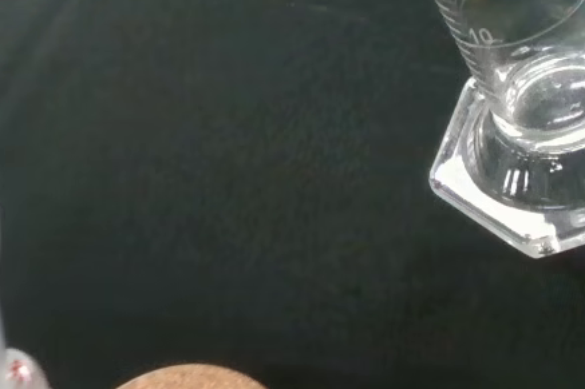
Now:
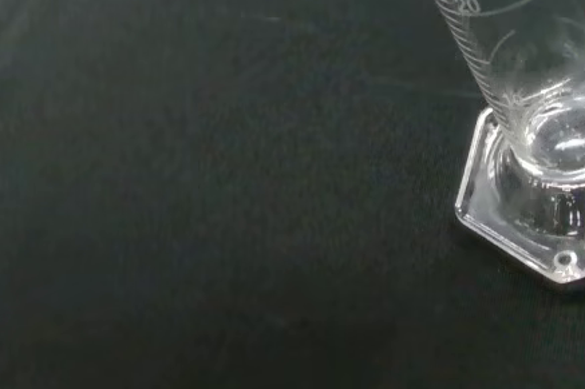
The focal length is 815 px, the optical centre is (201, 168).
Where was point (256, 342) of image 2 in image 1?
[308, 309]
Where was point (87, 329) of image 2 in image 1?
[139, 296]
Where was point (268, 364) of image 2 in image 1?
[320, 329]
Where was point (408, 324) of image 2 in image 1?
[460, 292]
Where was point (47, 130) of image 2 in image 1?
[96, 110]
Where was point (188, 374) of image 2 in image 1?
[240, 338]
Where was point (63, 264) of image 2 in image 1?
[114, 235]
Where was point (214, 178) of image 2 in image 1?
[265, 156]
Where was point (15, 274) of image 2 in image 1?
[66, 244]
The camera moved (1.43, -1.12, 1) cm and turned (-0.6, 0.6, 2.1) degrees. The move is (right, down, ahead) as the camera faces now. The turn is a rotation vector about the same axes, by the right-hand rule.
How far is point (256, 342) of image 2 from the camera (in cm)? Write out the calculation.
In image 1: (308, 309)
Lens distortion: small
Corrected for the turn = (308, 309) rotated by (0.6, -0.6, -2.1) degrees = (304, 296)
Shift in x = 304 - 256 = 48 px
Pixels from centre = 304 - 201 = 103 px
Depth = (focal length * move right - pixels from centre * move ahead) / shift = (815 * 1.43 - 103 * 1) / 48 = (1165.45 - 103) / 48 = 1062.45 / 48 = 22.1 cm
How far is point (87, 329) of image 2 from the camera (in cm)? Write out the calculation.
In image 1: (139, 296)
Lens distortion: small
Corrected for the turn = (139, 296) rotated by (0.6, -0.6, -2.1) degrees = (135, 290)
Shift in x = 135 - 87 = 48 px
Pixels from centre = 135 - 201 = -66 px
Depth = (focal length * move right - pixels from centre * move ahead) / shift = (815 * 1.43 - (-66) * 1) / 48 = (1165.45 - (-66)) / 48 = 1231.45 / 48 = 25.7 cm
